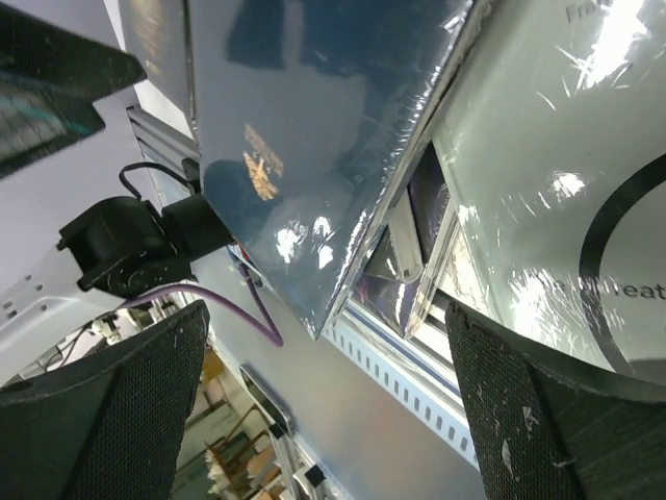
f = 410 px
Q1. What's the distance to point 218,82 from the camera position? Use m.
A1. I'd say 0.214 m.

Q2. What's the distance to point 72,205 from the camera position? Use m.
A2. I'd say 0.619 m.

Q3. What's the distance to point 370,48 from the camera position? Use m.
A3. I'd say 0.125 m.

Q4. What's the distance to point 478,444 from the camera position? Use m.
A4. I'd say 0.117 m.

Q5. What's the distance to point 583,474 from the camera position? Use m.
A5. I'd say 0.069 m.

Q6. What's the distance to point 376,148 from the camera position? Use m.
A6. I'd say 0.142 m.

